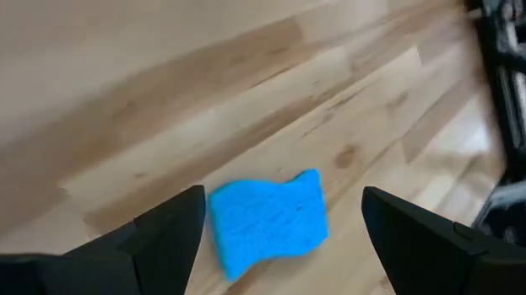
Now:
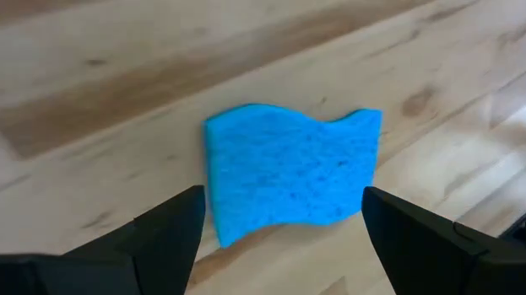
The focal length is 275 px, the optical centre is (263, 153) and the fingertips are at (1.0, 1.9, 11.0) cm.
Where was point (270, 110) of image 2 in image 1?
[245, 183]
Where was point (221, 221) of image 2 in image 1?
[227, 262]
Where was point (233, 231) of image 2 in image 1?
[237, 268]
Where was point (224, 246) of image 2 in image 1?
[232, 282]
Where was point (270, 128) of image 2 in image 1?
[247, 193]
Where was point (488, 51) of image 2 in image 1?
[382, 116]
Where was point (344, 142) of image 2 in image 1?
[297, 194]
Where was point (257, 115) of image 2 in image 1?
[238, 187]
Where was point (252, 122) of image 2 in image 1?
[235, 192]
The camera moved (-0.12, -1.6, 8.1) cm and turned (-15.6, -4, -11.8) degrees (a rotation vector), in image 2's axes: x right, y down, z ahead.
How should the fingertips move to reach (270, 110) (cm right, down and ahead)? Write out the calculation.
Match in image 1: (245, 183)
Lens distortion: small
Corrected for the turn = (245, 183) rotated by (15.6, 4, 11.8) degrees = (266, 106)
Parallax in x = 266 - 270 = -4 px, too small to triangulate
Depth by eye ≈ 13.4 cm
Right of the camera = (x - centre x) · depth / focal length = (270 - 263) · 13.4 / 275 = 0.3 cm
Down from the camera = (y - centre y) · depth / focal length = (110 - 153) · 13.4 / 275 = -2.1 cm
From the fingertips = (right, down, depth) - fingertips = (0.3, -2.1, 13.4) - (1.0, 1.9, 11.0) = (-0.7, -4.0, 2.4) cm
Would the fingertips close on that exact spot? no
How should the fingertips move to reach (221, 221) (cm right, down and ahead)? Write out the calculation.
Match in image 1: (227, 262)
Lens distortion: small
Corrected for the turn = (227, 262) rotated by (15.6, 4, 11.8) degrees = (235, 175)
Parallax in y = 175 - 221 = -46 px
Pixels from centre = 175 - 153 = 22 px
Depth = (focal length · move down - pixels from centre · move ahead) / parallax = (275 · (-1.6) - 22 · 8.1) / (-46) = (-440 - 178.2) / (-46) = -618.2 / (-46) = 13.4 cm
Right of the camera = (x - centre x) · depth / focal length = (221 - 263) · 13.4 / 275 = -2.0 cm
Down from the camera = (y - centre y) · depth / focal length = (221 - 153) · 13.4 / 275 = 3.3 cm
From the fingertips = (right, down, depth) - fingertips = (-2.0, 3.3, 13.4) - (1.0, 1.9, 11.0) = (-3.0, 1.4, 2.4) cm
Would the fingertips close on that exact spot? no
